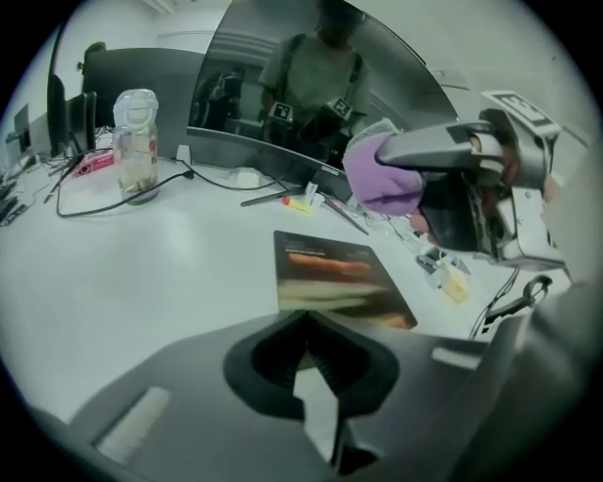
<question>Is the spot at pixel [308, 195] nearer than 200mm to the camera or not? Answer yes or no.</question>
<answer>no</answer>
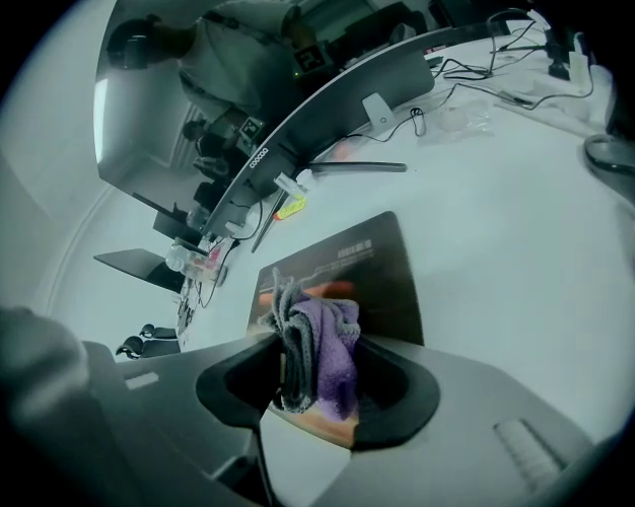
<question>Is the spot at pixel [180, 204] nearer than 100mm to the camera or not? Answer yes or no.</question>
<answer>no</answer>
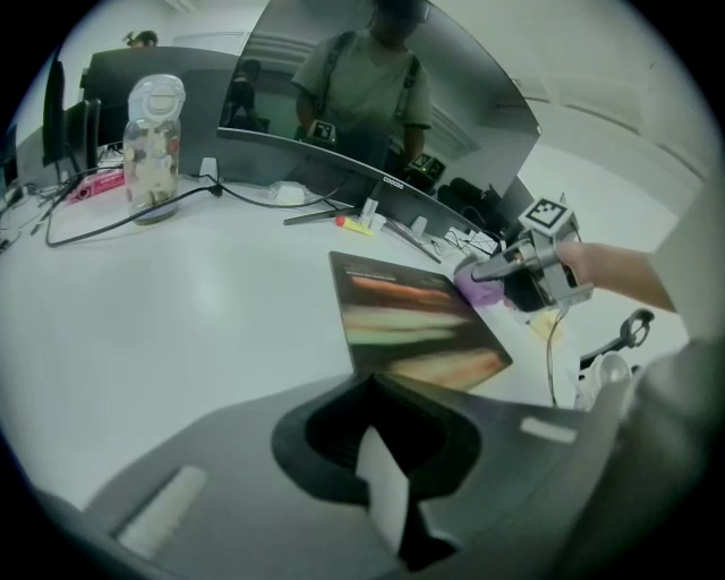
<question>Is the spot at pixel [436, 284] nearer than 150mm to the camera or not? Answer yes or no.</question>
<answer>no</answer>
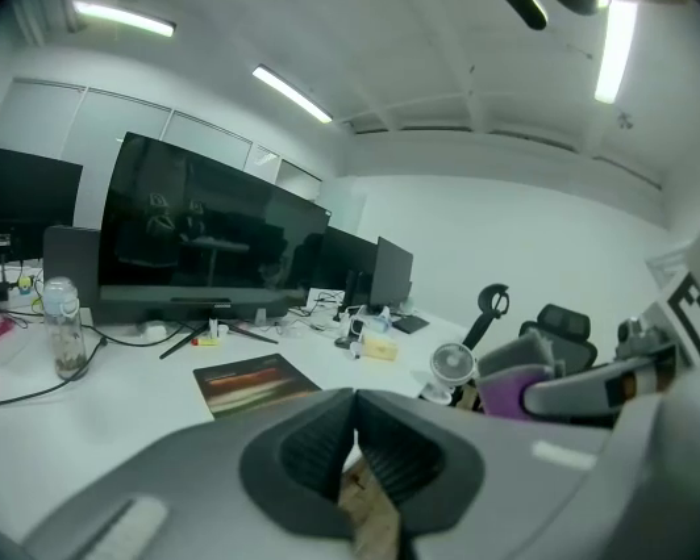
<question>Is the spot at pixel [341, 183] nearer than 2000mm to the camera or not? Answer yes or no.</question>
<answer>no</answer>
